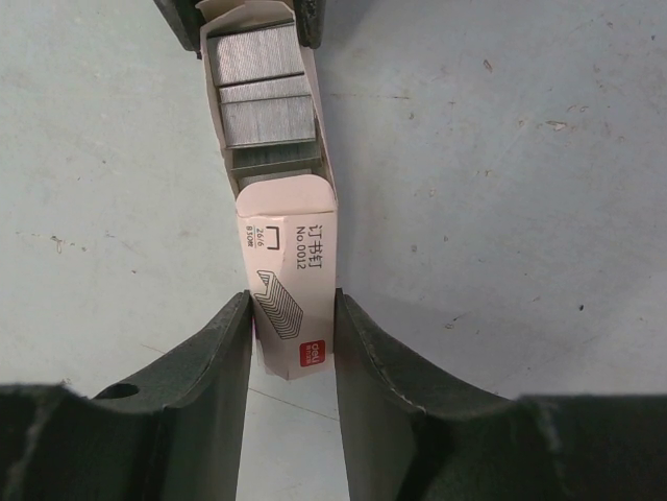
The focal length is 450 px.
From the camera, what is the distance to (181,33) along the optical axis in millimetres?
110

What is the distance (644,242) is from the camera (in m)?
0.160

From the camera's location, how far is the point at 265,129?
4.97 inches

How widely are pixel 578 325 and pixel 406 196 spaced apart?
82 millimetres

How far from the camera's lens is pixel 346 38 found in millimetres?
129

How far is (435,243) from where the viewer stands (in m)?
0.154

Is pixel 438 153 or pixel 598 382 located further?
pixel 598 382

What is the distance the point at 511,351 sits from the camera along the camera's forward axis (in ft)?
0.565

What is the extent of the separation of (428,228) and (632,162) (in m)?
0.066

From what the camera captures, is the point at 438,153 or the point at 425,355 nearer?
the point at 438,153

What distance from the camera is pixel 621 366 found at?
17.8 centimetres

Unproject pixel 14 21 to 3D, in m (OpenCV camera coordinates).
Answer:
(-0.091, -0.065, 0.119)

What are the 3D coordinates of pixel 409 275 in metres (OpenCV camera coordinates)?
(0.026, 0.008, 0.158)

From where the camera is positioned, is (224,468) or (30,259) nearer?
(224,468)

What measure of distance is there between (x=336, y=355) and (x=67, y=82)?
0.114 m

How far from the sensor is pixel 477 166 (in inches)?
5.72

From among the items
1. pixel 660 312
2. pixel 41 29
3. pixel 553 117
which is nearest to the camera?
pixel 41 29

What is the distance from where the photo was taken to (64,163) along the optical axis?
0.442 ft

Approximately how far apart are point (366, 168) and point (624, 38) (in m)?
0.081

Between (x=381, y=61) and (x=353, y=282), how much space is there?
0.233 ft

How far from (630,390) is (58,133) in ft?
0.739

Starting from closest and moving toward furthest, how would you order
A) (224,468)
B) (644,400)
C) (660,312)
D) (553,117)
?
(644,400)
(224,468)
(553,117)
(660,312)

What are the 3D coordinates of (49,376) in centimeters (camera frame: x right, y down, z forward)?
(-10.9, 4.8, 16.3)
